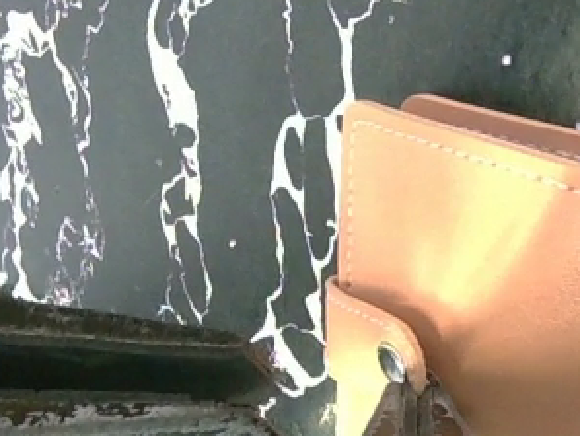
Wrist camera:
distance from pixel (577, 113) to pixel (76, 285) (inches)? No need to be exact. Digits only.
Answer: 8
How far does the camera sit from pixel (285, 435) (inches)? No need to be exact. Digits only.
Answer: 8
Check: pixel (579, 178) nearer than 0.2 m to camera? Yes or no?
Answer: Yes
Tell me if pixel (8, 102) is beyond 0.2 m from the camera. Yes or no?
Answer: Yes
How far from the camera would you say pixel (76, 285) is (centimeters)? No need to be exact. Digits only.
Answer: 29
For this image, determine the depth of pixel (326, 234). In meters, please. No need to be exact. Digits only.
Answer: 0.18
